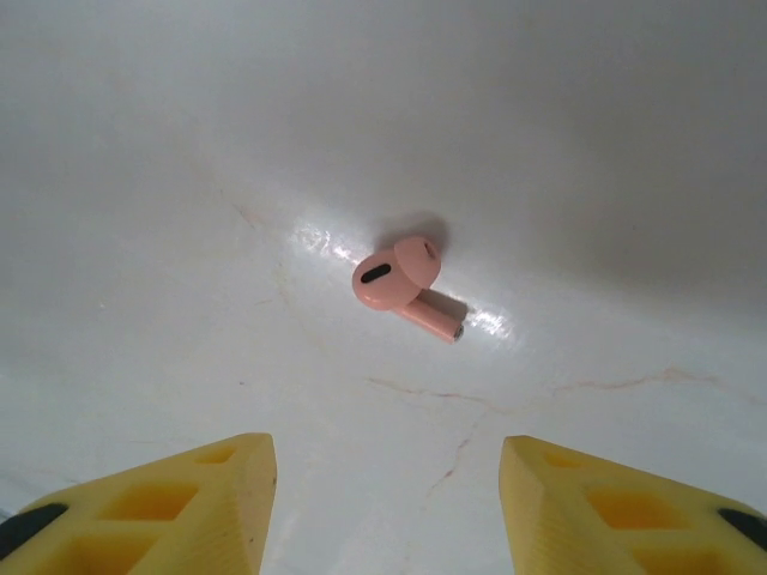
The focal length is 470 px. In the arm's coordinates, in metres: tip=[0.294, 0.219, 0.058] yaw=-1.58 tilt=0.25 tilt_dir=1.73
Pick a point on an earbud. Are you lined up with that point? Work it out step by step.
Earbud: at (390, 280)
Going straight down, the gripper lands at: (426, 333)
Error right in the picture ≈ -0.008 m
Error up in the picture ≈ 0.021 m
Picture right, in the arm's axes = (cos(yaw), sin(yaw)) = (cos(-1.58), sin(-1.58)) = (-0.009, -1.000)
Picture up, in the arm's axes = (-sin(yaw), cos(yaw)) = (1.000, -0.009)
Move = error right × picture right + error up × picture up = -0.008 × (-0.009, -1.000) + 0.021 × (1.000, -0.009) = (0.021, 0.008) m
New position = tip + move = (0.294, 0.219) + (0.021, 0.008) = (0.315, 0.227) m
Distance to move = √(0.021² + 0.008²) = 0.022 m
Lined up (within 0.02 m)? 0.022 ≥ 0.02, so no
